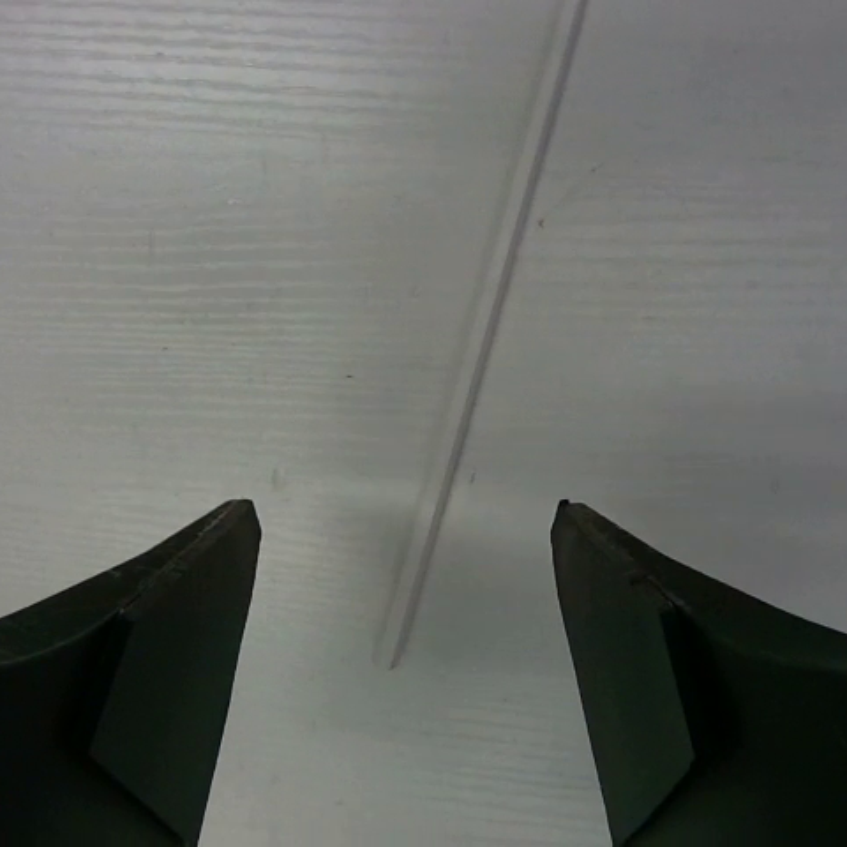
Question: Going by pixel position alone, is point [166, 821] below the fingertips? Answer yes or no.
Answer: Yes.

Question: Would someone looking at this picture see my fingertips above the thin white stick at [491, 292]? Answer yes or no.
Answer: No.

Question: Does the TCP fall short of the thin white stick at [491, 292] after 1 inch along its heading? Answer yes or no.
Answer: Yes.

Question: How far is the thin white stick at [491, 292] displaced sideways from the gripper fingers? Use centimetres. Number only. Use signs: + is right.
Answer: 2.3

